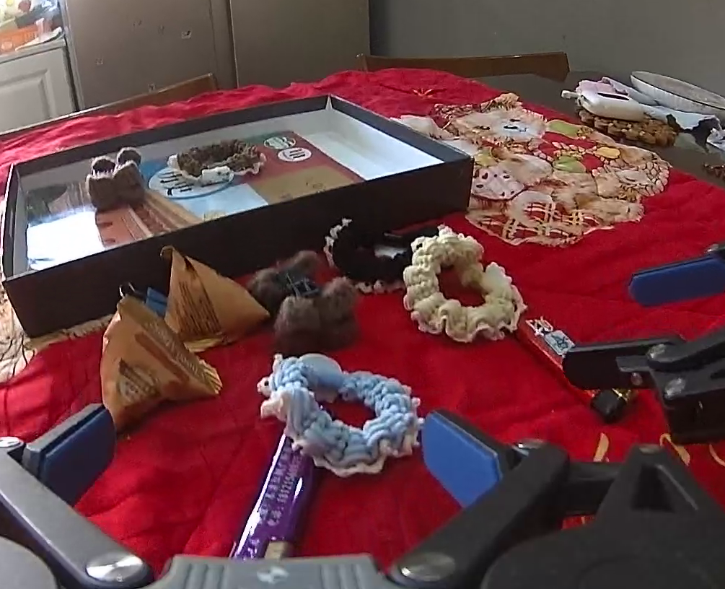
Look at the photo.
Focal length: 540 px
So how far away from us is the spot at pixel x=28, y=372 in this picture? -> approximately 24.0 cm
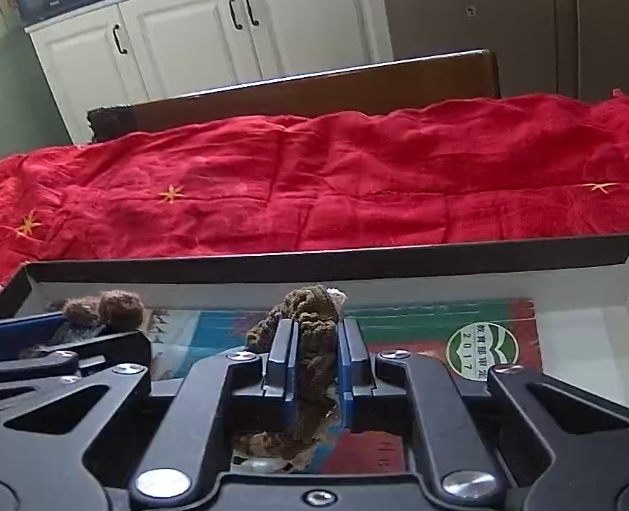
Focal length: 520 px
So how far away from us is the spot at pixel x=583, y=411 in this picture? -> approximately 7.4 cm
